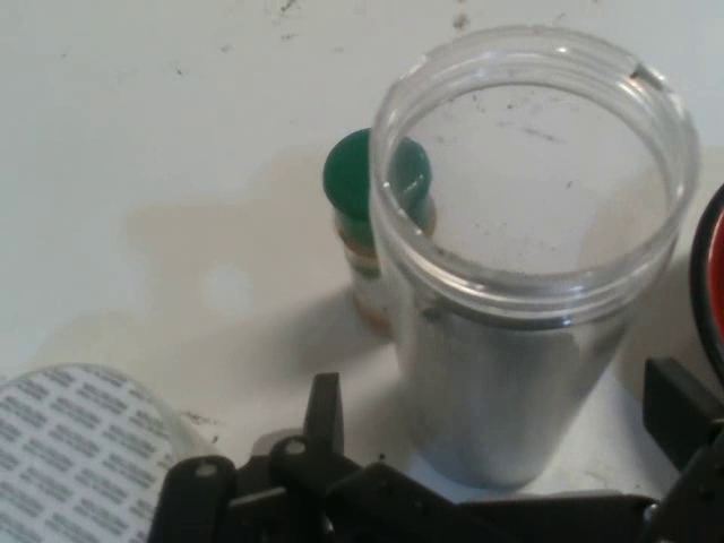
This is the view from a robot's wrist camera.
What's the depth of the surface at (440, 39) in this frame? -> That's 38.2 centimetres.
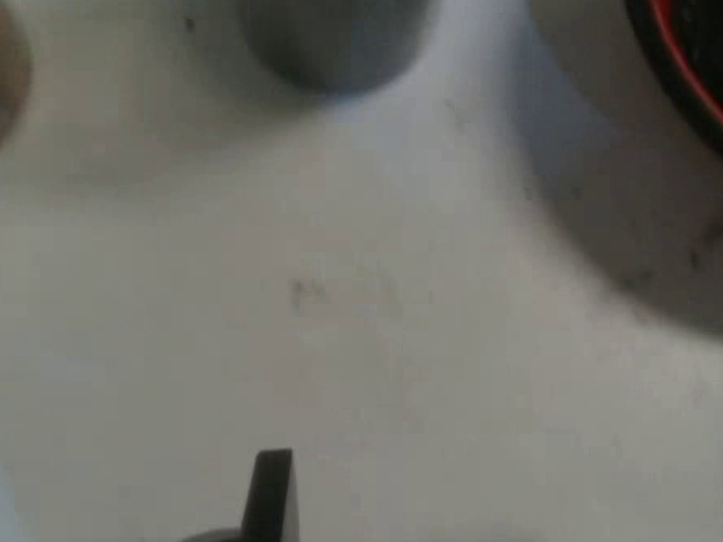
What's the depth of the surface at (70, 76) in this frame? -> That's 28.9 centimetres.
